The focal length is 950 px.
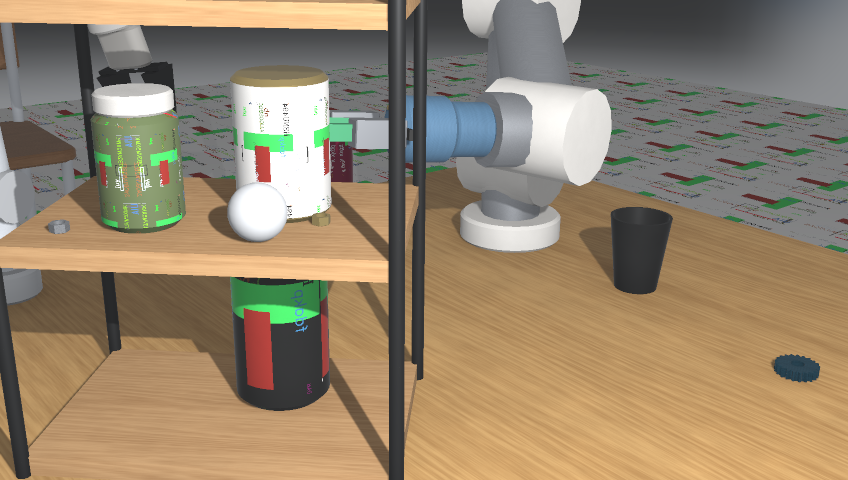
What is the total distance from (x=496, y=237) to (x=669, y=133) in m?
3.578

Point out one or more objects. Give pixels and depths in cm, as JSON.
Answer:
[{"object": "jar", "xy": [280, 341], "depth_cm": 77.3}, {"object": "gear", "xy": [797, 368], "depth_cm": 89.9}]

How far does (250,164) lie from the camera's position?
0.713 metres

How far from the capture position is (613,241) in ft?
3.575

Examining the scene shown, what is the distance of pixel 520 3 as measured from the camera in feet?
3.634

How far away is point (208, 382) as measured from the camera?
84.7 centimetres

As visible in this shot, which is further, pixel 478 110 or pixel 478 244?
pixel 478 244

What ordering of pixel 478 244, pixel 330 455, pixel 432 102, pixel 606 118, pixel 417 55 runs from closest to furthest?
pixel 330 455, pixel 417 55, pixel 432 102, pixel 606 118, pixel 478 244

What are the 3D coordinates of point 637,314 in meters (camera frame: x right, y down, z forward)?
(0.233, 0.081, 1.037)

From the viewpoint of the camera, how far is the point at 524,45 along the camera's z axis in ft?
3.467

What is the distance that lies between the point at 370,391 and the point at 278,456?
0.406ft

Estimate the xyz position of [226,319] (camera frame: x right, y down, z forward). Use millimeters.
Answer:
(-211, 85, 1013)

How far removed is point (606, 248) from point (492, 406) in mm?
451

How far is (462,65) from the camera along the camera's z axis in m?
6.435

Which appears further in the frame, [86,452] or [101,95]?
[86,452]

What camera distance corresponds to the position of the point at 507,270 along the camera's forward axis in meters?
1.158

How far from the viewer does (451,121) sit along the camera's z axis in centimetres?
93.6

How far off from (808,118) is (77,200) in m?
4.785
